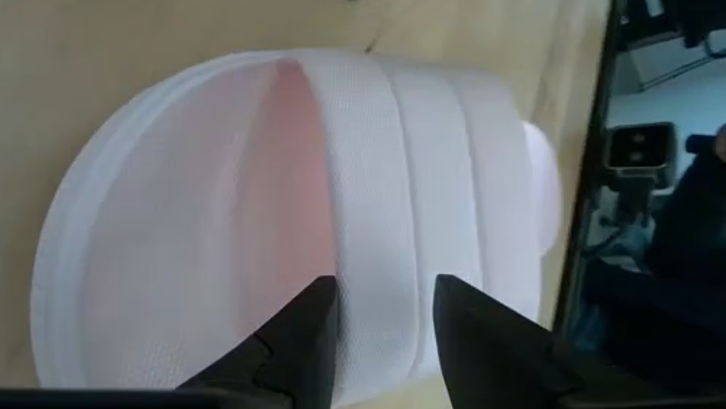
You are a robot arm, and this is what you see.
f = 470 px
> Where along the depth axis is the spot at pixel (341, 312), counting from the camera?
105 mm
> Where along the depth axis is the spot at pixel (184, 276), counting from the camera?
129 mm
> Where along the depth axis is the spot at pixel (423, 131), counting from the camera?
129 mm
> Where along the depth axis is the spot at pixel (499, 41), counting from the camera?
304 mm
> Where along the depth axis is the spot at pixel (177, 213), counting from the camera?
128 mm
